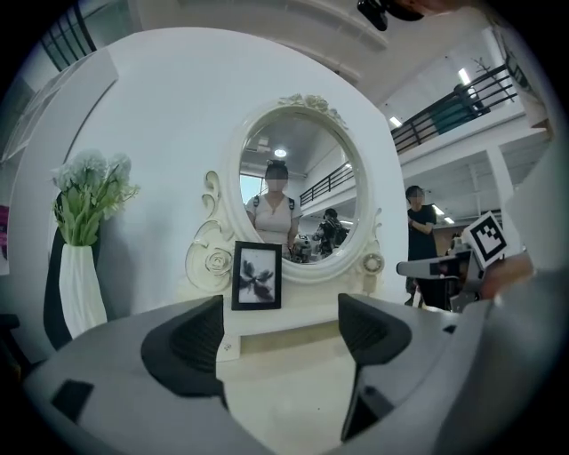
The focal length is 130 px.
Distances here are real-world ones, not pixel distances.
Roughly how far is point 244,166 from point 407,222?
90.0 cm

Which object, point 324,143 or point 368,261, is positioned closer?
point 368,261

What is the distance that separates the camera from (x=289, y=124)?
18.20 inches

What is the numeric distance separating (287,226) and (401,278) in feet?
2.28

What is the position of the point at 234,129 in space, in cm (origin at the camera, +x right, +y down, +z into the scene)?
(-15.7, -31.0, 34.7)

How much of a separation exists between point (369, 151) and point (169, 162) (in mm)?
830

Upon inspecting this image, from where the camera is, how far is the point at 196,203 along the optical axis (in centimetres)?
32.5

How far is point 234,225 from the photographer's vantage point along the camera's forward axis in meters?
0.32

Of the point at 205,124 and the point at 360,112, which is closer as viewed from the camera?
the point at 205,124

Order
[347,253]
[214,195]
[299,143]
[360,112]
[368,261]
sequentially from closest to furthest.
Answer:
[214,195]
[368,261]
[347,253]
[299,143]
[360,112]

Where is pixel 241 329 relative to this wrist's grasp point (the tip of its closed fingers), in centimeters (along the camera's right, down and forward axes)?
(-8.3, 12.1, 8.5)

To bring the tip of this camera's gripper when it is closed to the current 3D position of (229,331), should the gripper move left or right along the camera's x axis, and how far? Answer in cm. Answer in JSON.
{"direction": "left", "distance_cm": 10.0}

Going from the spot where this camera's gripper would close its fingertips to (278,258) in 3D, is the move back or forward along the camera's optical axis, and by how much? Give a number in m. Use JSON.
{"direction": "forward", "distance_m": 0.210}

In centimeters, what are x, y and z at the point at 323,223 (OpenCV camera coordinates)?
(13.6, -1.9, 46.5)

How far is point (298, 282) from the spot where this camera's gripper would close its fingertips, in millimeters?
261

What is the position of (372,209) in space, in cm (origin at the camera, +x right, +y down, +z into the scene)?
(33.9, -7.6, 46.2)

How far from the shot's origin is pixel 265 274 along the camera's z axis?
0.988 feet

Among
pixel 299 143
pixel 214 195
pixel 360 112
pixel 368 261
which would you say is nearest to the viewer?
pixel 214 195

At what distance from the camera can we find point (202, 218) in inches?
12.37

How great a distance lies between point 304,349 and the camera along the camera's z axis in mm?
252

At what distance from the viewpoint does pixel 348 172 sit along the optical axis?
523mm

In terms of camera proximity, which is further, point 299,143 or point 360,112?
point 360,112

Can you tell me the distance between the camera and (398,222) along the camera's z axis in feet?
1.90

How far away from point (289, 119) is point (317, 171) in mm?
245

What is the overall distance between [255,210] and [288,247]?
5.80 inches

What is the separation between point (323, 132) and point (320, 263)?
1.788 feet

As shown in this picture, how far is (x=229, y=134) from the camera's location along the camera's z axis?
34.4 cm
